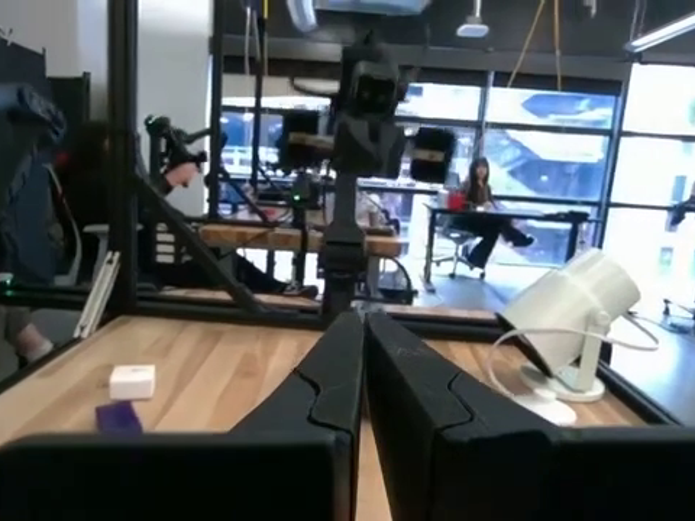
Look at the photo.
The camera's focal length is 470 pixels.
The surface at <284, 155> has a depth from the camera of 0.50 meters.
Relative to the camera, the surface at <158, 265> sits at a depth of 1.81 meters.
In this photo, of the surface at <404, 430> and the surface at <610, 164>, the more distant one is the surface at <610, 164>.
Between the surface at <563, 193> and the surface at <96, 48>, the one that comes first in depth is the surface at <96, 48>.
